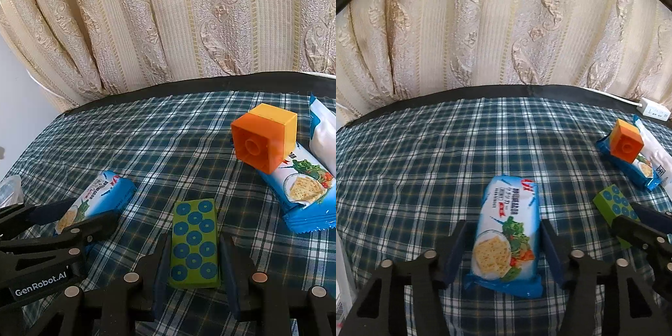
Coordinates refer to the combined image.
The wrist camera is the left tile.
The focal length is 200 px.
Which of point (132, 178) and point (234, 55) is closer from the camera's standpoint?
point (132, 178)

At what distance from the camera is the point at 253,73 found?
0.292 m

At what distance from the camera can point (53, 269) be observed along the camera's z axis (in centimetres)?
8.7

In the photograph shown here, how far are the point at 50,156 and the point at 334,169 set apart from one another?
430mm

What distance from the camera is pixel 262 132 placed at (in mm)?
112

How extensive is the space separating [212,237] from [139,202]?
0.084 metres

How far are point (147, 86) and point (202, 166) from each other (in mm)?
300

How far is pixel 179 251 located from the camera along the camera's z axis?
11.3 cm

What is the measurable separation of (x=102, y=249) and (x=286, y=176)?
0.507 feet

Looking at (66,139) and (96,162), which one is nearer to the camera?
(96,162)

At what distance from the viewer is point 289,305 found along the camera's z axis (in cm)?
5.2

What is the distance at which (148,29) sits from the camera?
0.928 feet

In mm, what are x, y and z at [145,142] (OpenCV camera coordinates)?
(-29, -32, 249)

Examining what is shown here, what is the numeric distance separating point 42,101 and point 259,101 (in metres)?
0.648

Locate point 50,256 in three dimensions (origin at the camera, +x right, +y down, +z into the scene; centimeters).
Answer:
(-7.2, 4.9, 9.6)

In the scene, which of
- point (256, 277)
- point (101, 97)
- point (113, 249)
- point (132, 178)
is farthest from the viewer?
point (101, 97)

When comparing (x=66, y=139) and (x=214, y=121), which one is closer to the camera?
(x=214, y=121)

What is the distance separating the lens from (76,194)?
0.227 meters

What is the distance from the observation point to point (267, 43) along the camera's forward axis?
24.3 cm

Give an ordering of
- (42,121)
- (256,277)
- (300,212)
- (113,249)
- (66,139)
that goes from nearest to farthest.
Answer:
(256,277)
(300,212)
(113,249)
(66,139)
(42,121)

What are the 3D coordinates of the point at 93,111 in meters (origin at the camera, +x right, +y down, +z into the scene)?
(-0.178, -0.136, 0.442)

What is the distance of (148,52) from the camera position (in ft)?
1.076

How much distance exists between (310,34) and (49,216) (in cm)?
39.8
